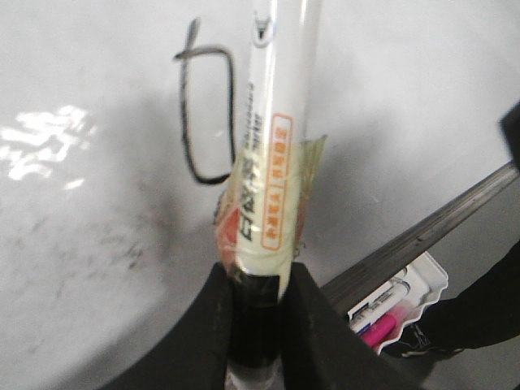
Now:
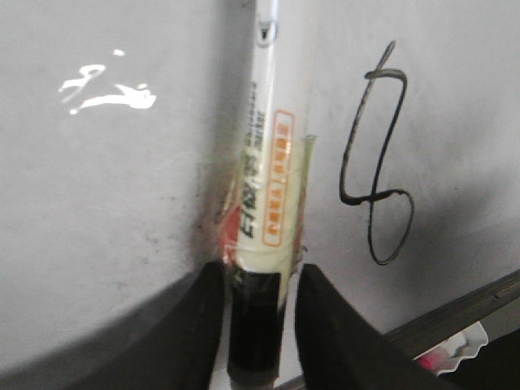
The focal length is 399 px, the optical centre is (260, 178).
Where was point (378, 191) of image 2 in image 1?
hidden
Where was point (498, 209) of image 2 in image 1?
[395, 155]
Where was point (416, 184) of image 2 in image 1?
hidden
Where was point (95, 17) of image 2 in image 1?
out of view
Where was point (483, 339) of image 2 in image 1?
[443, 282]
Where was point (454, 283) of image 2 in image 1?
[369, 236]
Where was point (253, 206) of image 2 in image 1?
moved
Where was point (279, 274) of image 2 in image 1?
moved
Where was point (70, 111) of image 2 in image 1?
out of view
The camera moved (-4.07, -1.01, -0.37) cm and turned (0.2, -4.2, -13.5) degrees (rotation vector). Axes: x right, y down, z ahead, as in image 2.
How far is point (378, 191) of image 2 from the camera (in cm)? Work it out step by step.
Same point in image 1: hidden, so can't triangulate
Estimated depth ≈ 16.4 cm
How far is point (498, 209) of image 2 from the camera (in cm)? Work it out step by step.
Same point in image 1: (395, 155)
Lens distortion: small
Corrected for the turn = (395, 155) rotated by (-0.2, 4.2, 13.5) degrees = (430, 192)
Disparity in x = 430 − 498 = -68 px
Pixels from centre = 430 − 260 = 170 px
Depth = (focal length × move right − pixels from centre × move ahead) / disparity = (399 × (-4.07) − 170 × (-0.37)) / (-68) = (-1623.93 − (-62.9)) / (-68) = -1561.03 / (-68) = 23.0 cm
